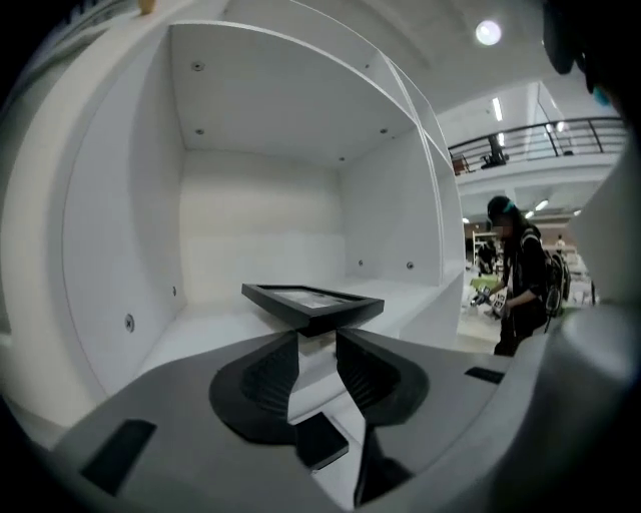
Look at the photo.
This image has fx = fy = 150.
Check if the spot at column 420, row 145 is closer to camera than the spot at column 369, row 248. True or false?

true

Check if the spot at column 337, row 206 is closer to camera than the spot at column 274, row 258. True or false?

false

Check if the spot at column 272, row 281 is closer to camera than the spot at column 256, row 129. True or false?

false

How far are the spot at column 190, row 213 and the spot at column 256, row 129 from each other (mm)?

182 mm

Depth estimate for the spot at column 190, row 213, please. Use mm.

208 mm

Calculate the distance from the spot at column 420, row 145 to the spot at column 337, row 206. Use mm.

234 mm

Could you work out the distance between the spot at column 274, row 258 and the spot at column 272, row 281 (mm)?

47 mm

